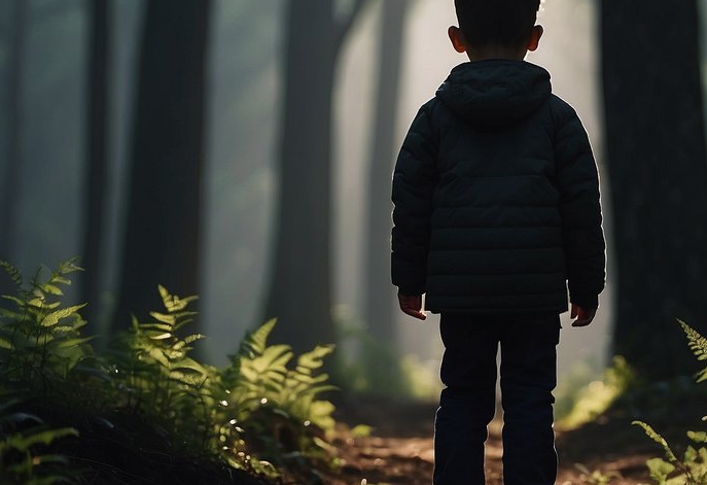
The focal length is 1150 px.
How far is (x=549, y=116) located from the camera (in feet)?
13.9

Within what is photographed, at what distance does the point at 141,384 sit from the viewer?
17.2 ft

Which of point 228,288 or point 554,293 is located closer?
point 554,293

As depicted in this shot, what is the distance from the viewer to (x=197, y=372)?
5.36m

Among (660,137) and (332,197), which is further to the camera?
(332,197)

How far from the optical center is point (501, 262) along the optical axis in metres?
4.10

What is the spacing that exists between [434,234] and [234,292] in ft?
141

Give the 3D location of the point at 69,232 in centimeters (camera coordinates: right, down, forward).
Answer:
(-912, -35, 3802)

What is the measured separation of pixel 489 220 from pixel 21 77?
79.3ft

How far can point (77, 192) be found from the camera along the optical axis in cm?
3930

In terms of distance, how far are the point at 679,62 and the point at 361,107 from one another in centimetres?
4012

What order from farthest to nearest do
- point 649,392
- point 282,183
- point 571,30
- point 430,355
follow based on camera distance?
point 430,355, point 571,30, point 282,183, point 649,392

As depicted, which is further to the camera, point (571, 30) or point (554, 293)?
point (571, 30)

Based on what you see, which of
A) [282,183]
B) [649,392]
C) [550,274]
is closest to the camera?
[550,274]

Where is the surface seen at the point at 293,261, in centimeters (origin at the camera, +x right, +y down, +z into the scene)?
(-81, 25, 1586)

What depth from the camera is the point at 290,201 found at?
52.9 ft

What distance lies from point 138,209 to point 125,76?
3332cm

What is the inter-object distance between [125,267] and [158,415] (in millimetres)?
5866

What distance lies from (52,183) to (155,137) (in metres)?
29.1

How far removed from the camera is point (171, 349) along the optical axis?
209 inches

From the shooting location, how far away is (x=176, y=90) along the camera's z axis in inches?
432

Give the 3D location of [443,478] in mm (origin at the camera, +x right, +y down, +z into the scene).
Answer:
(329, 861, 4221)

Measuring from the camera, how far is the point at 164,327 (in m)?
5.31
